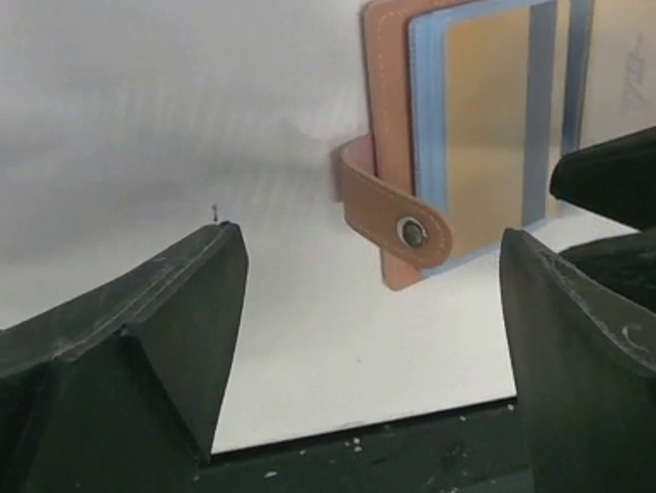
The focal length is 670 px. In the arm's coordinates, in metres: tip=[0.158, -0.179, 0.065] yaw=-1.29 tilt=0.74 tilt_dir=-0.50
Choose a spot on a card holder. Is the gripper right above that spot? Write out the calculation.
Card holder: pixel (558, 38)
Where the gripper would land: (267, 152)
Offset right in the image ≈ 0.109 m
Offset up in the image ≈ 0.024 m
Image right, in the arm's axes = (cos(yaw), sin(yaw)) = (cos(-1.29), sin(-1.29)) = (0.277, -0.961)
Image up, in the arm's axes = (-sin(yaw), cos(yaw)) = (0.961, 0.277)
Move = offset right × image right + offset up × image up = 0.109 × (0.277, -0.961) + 0.024 × (0.961, 0.277) = (0.053, -0.098) m
Target = tip + move = (0.158, -0.179) + (0.053, -0.098) = (0.211, -0.277) m
Length of the move = √(0.053² + (-0.098)²) = 0.111 m
Lined up (within 0.02 m)? 0.111 ≥ 0.02, so no
